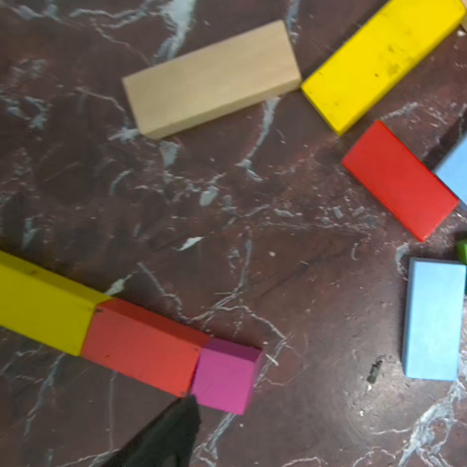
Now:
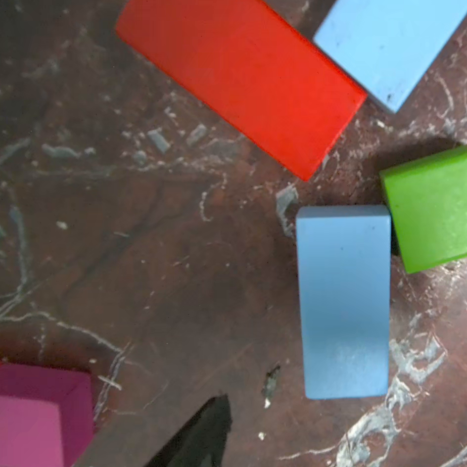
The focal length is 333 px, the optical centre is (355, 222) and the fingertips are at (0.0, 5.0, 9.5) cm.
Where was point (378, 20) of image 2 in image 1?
out of view
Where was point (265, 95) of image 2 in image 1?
[409, 197]
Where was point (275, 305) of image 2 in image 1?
[385, 317]
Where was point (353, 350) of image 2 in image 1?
[438, 347]
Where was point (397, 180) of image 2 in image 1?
out of view
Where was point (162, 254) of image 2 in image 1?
[324, 277]
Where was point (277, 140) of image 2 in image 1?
[411, 219]
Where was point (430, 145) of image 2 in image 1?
out of view
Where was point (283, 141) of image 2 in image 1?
[414, 220]
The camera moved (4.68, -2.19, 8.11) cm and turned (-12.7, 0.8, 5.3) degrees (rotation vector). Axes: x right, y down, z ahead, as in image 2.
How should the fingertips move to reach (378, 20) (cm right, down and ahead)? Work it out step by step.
In image 1: out of view, so can't triangulate
Estimated depth ≈ 8.6 cm
Right of the camera ≈ 0.6 cm
Down from the camera ≈ -4.9 cm
From the fingertips = (right, down, depth) − fingertips = (0.6, -4.9, 8.6) − (0.0, 5.0, 9.5) = (0.6, -9.9, -0.9) cm
Between the fingers? no
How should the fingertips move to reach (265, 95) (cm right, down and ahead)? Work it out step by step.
In image 1: (409, 197)
Lens distortion: small
Corrected for the turn = (409, 197) rotated by (12.7, -0.8, -5.3) degrees = (400, 115)
Shift in x = 400 − 265 = 135 px
Pixels from centre = 400 − 355 = 45 px
Depth = (focal length × move right − pixels from centre × move ahead) ÷ shift = (333 × 4.68 − 45 × 8.11) ÷ 135 = (1558.44 − 364.95) ÷ 135 = 1193.49 ÷ 135 = 8.8 cm
Right of the camera ≈ -2.4 cm
Down from the camera ≈ -3.2 cm
From the fingertips = (right, down, depth) − fingertips = (-2.4, -3.2, 8.8) − (0.0, 5.0, 9.5) = (-2.4, -8.2, -0.7) cm
Between the fingers? no
